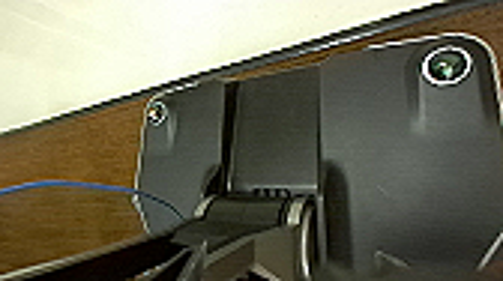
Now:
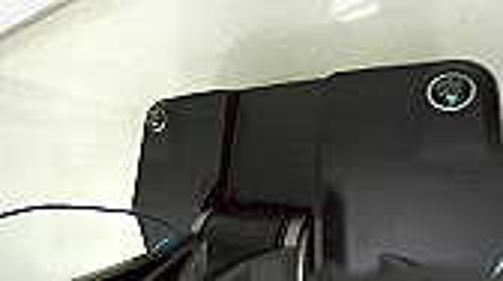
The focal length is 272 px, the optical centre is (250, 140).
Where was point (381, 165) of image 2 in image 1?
[381, 143]
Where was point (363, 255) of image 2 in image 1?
[367, 232]
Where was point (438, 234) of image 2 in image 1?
[441, 207]
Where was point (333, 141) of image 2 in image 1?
[333, 122]
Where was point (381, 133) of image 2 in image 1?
[380, 110]
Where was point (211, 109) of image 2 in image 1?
[210, 99]
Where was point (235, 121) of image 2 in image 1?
[234, 110]
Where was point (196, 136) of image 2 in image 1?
[196, 126]
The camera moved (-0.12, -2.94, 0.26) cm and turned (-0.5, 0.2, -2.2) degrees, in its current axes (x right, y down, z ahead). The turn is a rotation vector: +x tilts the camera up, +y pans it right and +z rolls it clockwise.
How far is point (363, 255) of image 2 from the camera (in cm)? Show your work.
Match in image 1: (367, 232)
Lens distortion: small
Corrected for the turn = (367, 232) rotated by (0.5, -0.2, 2.2) degrees = (362, 234)
Shift in y = 234 - 255 = -21 px
Pixels from centre = 234 - 140 = 94 px
Depth = (focal length * move down - pixels from centre * move ahead) / shift = (272 * (-2.94) - 94 * 0.26) / (-21) = (-799.68 - 24.44) / (-21) = -824.12 / (-21) = 39.2 cm
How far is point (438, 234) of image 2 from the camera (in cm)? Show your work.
Match in image 1: (441, 207)
Lens distortion: small
Corrected for the turn = (441, 207) rotated by (0.5, -0.2, 2.2) degrees = (437, 212)
Shift in y = 212 - 234 = -22 px
Pixels from centre = 212 - 140 = 72 px
Depth = (focal length * move down - pixels from centre * move ahead) / shift = (272 * (-2.94) - 72 * 0.26) / (-22) = (-799.68 - 18.72) / (-22) = -818.4 / (-22) = 37.2 cm
